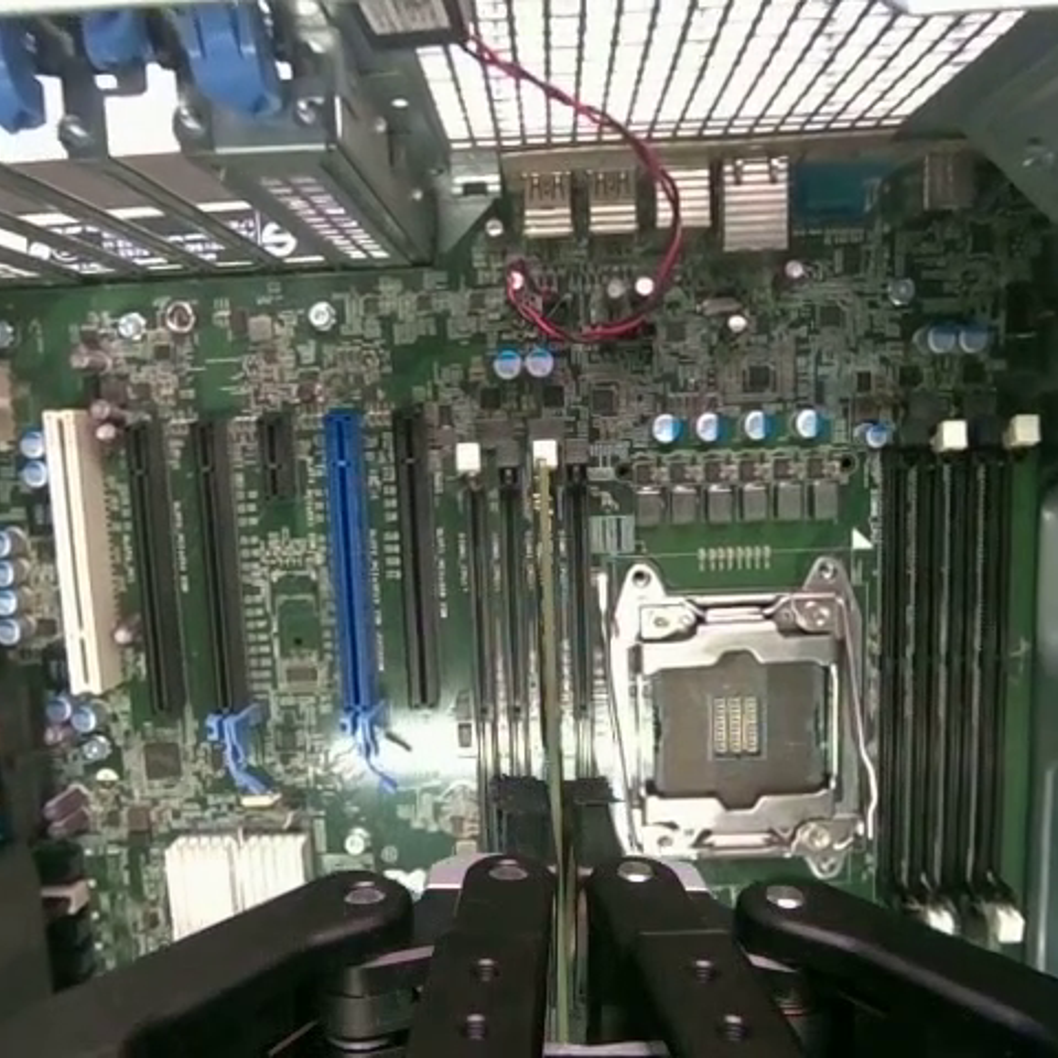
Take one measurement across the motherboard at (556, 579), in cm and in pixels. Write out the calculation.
Physical size ≈ 31.6 cm
Endpoints: (0, 614), (1031, 551)
Apparent size = sqrt((1031 - 0)^2 + (614 - 551)^2) = 1033 px
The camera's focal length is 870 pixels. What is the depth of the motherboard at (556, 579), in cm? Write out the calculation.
Distance from the camera = focal length * physical size / apparent size = 870 * 31.6 / 1033 = 26.6 cm
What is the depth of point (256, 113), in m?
0.146
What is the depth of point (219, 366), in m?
0.264
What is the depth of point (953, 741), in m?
0.264
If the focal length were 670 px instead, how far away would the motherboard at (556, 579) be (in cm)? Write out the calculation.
Distance from the camera = focal length * physical size / apparent size = 670 * 31.6 / 1033 = 20.5 cm
